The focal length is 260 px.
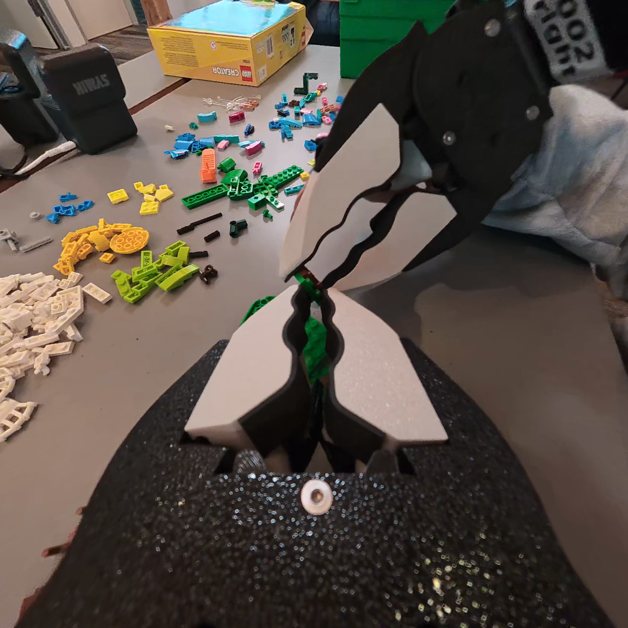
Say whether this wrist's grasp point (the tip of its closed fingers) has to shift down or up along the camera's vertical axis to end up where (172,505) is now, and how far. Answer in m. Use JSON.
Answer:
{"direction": "down", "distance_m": 0.045}

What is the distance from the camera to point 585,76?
0.344 feet

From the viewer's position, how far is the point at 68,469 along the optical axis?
14.3cm

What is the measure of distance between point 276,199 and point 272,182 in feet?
0.087

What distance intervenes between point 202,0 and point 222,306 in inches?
188.89

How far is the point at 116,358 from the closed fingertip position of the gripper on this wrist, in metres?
0.145

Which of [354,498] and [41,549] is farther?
[41,549]

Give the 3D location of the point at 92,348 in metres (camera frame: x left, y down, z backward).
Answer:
(0.154, 0.024, -0.183)

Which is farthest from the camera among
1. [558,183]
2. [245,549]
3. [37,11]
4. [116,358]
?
[37,11]

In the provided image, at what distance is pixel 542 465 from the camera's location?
0.146 m

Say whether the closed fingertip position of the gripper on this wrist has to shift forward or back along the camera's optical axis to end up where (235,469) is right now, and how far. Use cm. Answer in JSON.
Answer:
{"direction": "back", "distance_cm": 8.4}

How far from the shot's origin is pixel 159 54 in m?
0.459

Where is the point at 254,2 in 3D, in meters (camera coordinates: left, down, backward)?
(0.119, -0.628, -0.531)

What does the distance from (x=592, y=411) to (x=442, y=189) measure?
164 millimetres

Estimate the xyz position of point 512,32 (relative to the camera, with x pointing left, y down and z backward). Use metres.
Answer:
(-0.085, -0.121, -0.113)

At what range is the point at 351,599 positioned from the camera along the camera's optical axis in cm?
3.8

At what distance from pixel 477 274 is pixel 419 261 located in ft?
0.371

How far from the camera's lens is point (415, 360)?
0.281 ft

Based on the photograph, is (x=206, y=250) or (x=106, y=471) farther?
(x=206, y=250)

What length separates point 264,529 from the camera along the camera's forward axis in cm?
4.5

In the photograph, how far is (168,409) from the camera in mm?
69

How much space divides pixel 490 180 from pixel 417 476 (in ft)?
0.470

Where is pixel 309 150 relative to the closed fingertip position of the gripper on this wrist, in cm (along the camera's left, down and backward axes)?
(0.6, -19.9, -19.4)

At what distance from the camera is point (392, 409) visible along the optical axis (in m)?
0.070

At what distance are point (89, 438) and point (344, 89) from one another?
22.78 inches

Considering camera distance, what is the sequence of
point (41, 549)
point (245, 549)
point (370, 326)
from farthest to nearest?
1. point (41, 549)
2. point (370, 326)
3. point (245, 549)

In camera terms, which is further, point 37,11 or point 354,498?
point 37,11
